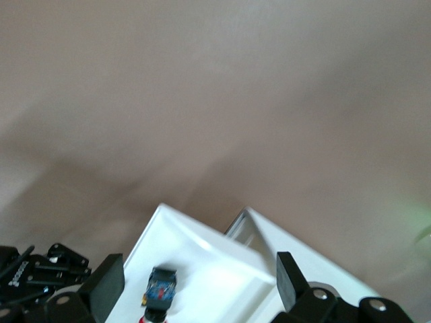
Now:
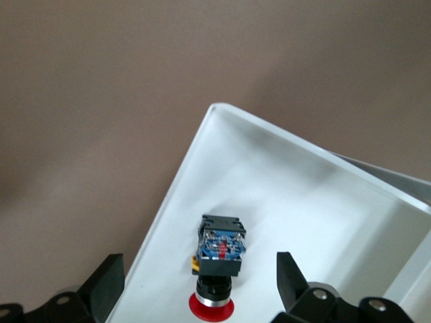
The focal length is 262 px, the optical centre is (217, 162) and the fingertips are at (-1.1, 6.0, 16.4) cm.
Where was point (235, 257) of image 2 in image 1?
[168, 297]
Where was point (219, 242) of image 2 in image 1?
[159, 287]
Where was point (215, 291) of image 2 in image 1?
[155, 317]
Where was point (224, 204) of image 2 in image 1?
[168, 262]
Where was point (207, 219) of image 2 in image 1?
[155, 270]
